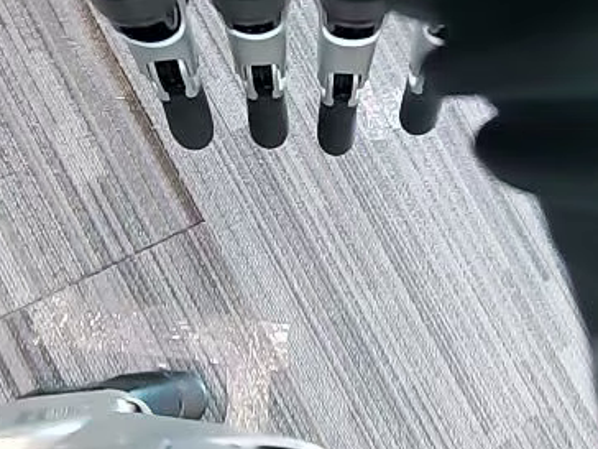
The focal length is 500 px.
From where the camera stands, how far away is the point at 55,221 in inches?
22.47

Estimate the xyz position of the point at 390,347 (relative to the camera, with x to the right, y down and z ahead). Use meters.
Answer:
(0.116, 0.155, 0.637)

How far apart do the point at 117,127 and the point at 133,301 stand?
21.0 centimetres

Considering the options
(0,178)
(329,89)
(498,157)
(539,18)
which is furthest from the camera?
(0,178)

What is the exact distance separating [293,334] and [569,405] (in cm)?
40.5

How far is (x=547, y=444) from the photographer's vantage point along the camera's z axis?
686 mm

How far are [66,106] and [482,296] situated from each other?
58.5 cm

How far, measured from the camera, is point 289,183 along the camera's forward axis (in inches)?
24.62

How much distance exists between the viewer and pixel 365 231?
0.641 metres

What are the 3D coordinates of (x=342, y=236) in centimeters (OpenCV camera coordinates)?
(5.6, 1.4, 63.4)

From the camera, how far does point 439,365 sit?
652 millimetres

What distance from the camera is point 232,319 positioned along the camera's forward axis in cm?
59.9

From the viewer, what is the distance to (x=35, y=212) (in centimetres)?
56.6

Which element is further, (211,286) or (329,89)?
(211,286)

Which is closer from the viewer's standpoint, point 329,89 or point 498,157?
point 498,157

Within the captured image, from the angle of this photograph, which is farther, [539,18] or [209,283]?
[209,283]

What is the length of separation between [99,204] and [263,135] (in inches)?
17.51

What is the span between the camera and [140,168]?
596 millimetres

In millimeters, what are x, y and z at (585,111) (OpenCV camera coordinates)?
(39, -15, 67)

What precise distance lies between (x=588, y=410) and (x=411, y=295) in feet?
1.022

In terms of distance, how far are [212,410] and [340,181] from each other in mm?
314

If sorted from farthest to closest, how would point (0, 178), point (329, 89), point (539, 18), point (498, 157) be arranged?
point (0, 178) → point (329, 89) → point (498, 157) → point (539, 18)

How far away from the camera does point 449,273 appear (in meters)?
0.667
